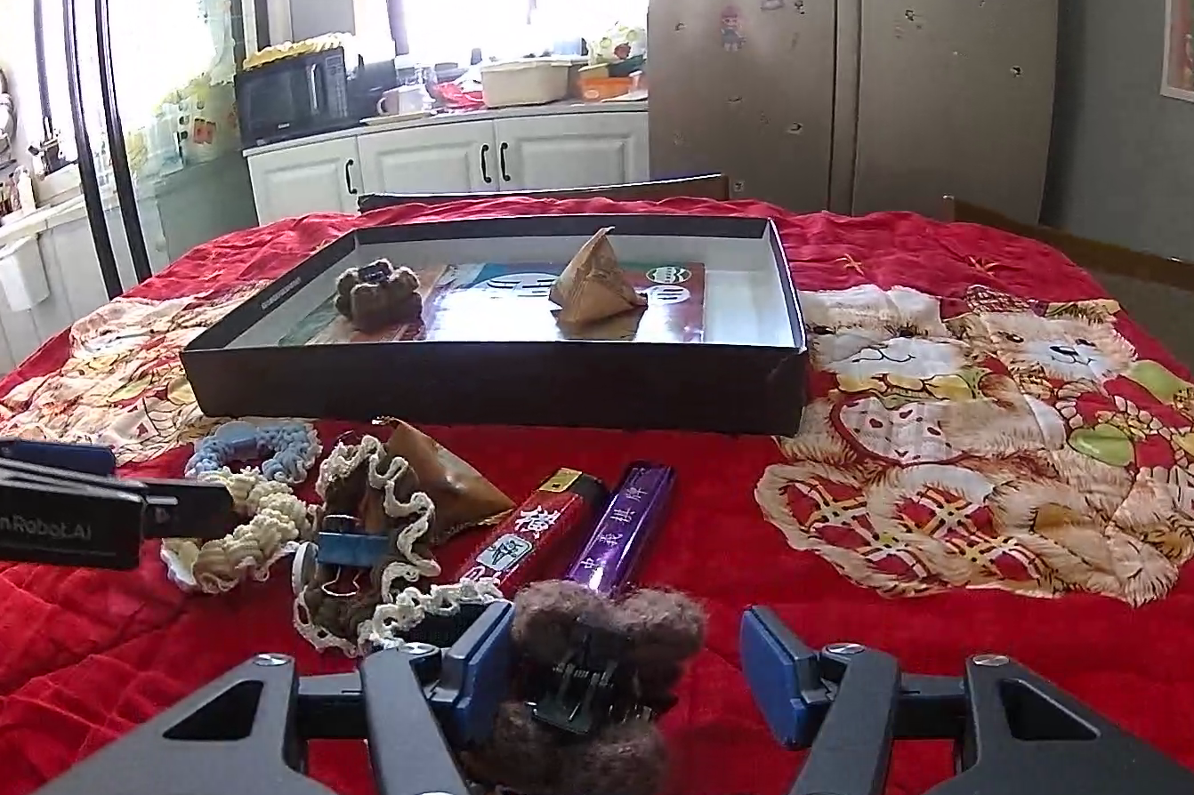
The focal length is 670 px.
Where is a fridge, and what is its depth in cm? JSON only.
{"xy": [851, 56], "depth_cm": 115.7}
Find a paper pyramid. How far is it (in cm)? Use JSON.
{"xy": [590, 293], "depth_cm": 36.0}
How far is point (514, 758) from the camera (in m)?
0.110
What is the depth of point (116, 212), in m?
1.414
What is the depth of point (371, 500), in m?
0.210
